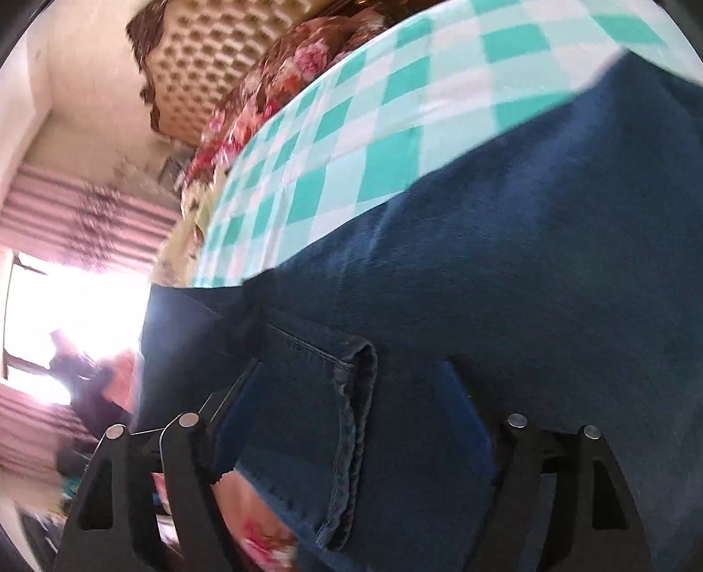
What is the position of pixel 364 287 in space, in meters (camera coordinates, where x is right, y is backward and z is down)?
(0.007, -0.160, 0.001)

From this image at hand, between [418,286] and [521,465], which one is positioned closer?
[521,465]

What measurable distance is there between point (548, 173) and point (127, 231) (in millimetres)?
2693

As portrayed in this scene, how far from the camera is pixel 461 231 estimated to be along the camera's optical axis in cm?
11.8

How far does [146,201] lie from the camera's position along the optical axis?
194.4 centimetres

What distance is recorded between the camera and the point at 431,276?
0.128m

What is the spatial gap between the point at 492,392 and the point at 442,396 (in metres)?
0.021

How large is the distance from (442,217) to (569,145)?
0.238 feet

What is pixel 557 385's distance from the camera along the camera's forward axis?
0.076 metres

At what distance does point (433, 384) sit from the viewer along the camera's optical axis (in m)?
0.116

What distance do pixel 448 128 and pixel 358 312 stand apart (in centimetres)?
13.3

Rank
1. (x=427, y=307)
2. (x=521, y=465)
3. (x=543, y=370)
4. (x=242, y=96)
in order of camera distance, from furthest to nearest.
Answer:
(x=242, y=96) → (x=427, y=307) → (x=543, y=370) → (x=521, y=465)

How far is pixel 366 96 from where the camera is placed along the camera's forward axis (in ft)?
0.812

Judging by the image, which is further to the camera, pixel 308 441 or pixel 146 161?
pixel 146 161

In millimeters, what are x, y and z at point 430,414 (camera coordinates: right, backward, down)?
(35, -113, 58)

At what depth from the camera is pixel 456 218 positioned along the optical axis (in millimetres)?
122

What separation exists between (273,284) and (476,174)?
18.6 cm

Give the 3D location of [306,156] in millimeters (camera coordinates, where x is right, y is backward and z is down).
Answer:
(-53, -305, -154)

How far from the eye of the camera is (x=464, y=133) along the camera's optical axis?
0.145 meters

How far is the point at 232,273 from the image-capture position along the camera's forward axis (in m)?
0.382

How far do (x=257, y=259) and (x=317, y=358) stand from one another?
194 millimetres

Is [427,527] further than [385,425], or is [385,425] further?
[385,425]

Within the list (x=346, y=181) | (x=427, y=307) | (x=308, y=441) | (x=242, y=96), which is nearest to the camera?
(x=427, y=307)
